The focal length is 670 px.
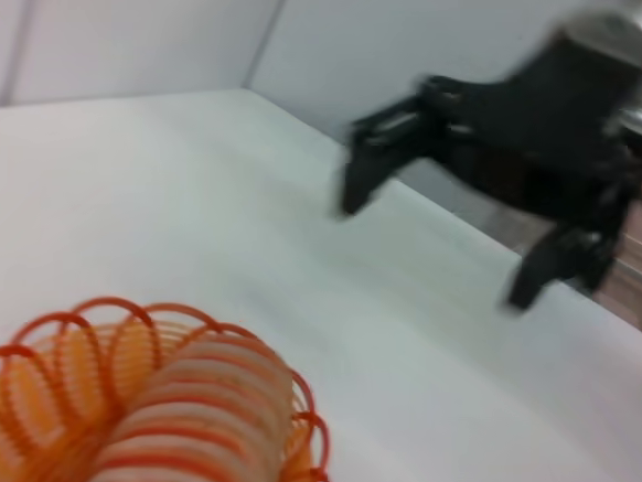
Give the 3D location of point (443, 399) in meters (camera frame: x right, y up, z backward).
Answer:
(0.080, -0.104, -0.444)

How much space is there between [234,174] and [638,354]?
0.44m

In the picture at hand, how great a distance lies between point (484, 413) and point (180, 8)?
0.45 meters

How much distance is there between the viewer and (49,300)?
0.34 m

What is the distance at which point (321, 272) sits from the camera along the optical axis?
513 mm

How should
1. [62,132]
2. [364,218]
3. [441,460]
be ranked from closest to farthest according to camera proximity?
[441,460], [62,132], [364,218]

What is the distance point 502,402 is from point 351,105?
46.8 centimetres

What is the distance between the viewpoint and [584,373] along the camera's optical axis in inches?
23.09

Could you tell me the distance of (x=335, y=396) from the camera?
0.39 m

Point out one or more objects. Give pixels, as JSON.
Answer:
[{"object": "bread", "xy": [195, 421]}, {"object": "basket", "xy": [56, 332]}]

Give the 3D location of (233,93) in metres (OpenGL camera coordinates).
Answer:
(-0.105, 0.177, -0.803)

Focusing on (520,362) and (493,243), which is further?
(493,243)

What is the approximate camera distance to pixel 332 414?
1.234 feet

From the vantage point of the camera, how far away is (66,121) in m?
0.53

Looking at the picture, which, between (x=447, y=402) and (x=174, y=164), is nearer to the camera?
(x=447, y=402)

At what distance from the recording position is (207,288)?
0.42 meters

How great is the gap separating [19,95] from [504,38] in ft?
1.73

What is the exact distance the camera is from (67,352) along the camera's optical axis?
0.888ft
